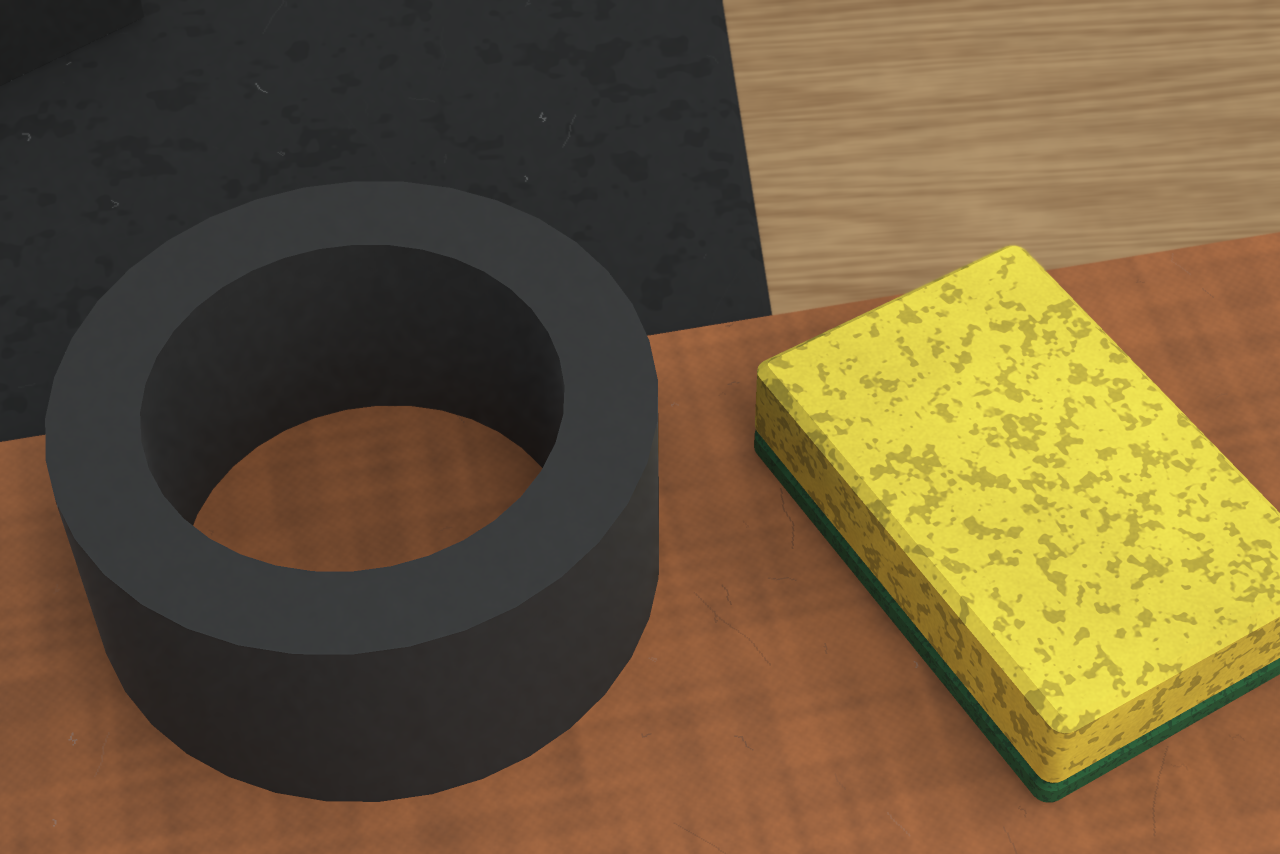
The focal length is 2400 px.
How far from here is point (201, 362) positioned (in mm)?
455

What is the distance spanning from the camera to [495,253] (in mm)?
453

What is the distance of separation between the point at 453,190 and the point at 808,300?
1.315m

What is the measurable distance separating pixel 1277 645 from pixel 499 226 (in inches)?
6.45

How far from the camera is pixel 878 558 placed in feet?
1.475

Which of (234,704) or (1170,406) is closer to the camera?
(234,704)

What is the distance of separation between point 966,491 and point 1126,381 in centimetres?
4.2

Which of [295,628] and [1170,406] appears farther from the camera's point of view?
[1170,406]

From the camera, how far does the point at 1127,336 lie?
1.647 ft

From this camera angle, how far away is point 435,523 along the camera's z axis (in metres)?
0.474

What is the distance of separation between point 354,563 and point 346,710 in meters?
0.062

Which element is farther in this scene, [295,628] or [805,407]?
[805,407]

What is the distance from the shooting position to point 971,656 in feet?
1.414

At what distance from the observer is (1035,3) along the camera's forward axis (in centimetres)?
197.1

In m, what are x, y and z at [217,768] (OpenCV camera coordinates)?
(-0.077, 0.062, 0.438)

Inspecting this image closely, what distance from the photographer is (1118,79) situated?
1913mm

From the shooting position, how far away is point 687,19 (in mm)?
570

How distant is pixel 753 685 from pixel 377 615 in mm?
82

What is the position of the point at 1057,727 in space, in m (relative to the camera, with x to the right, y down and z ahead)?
(0.072, 0.052, 0.413)

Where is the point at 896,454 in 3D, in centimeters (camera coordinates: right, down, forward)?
(4.8, 0.5, 44.9)

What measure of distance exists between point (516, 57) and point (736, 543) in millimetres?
151
